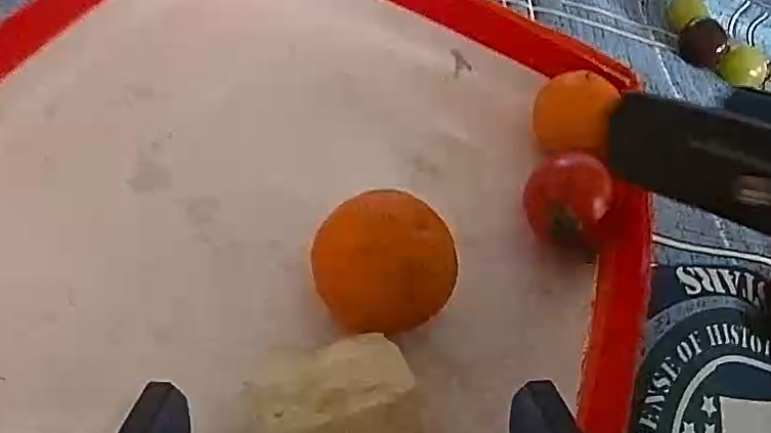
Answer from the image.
If the orange at x=382, y=257 should be pushed away from the tomato at x=570, y=188, do the fingers go on its left or right side in the camera image?
right

Turn the image a quarter turn counterclockwise. Which of the tomato at x=570, y=188 or the orange at x=382, y=257 would then be further left?
the tomato

In this photo, which edge of the tomato at x=570, y=188 faces toward the orange at x=382, y=257: right or left?
left

